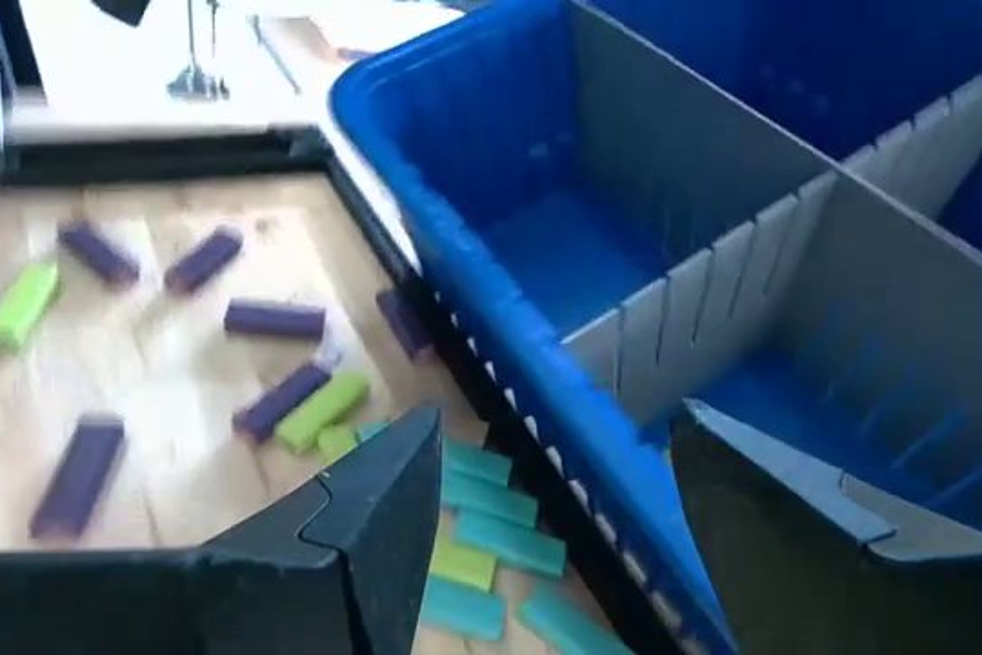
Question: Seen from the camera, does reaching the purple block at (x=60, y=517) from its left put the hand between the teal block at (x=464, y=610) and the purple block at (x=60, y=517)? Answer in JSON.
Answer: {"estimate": "no"}

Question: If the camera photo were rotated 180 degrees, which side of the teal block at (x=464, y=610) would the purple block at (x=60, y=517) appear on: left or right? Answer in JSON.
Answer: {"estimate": "right"}

